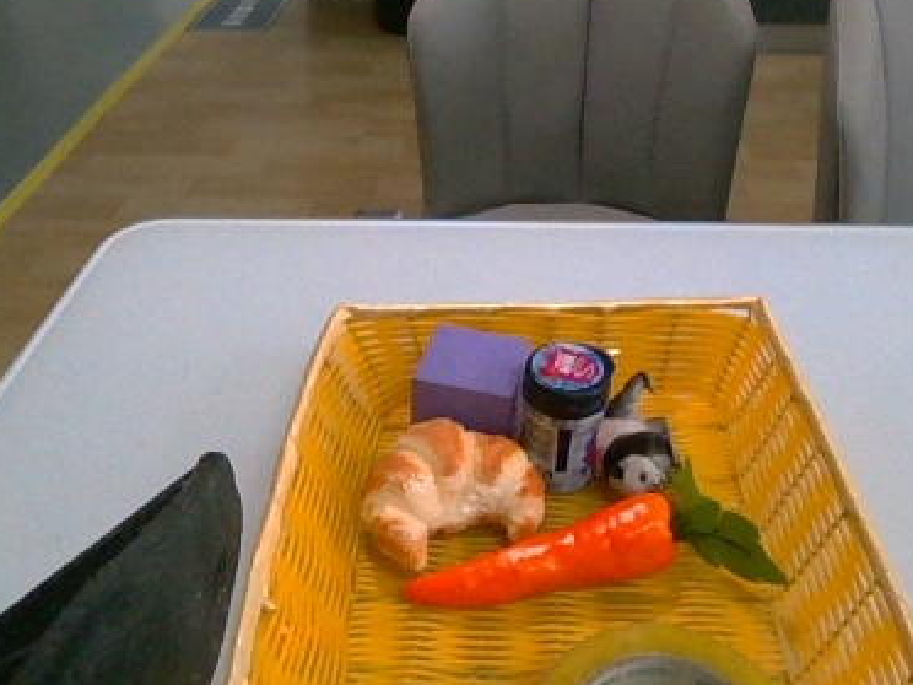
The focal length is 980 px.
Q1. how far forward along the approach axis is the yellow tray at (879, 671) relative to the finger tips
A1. 7.9 in more.

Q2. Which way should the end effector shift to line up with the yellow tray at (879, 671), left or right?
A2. Looks like right.

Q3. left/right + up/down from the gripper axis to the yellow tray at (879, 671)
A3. It's 5.5 in right and 11.0 in down.

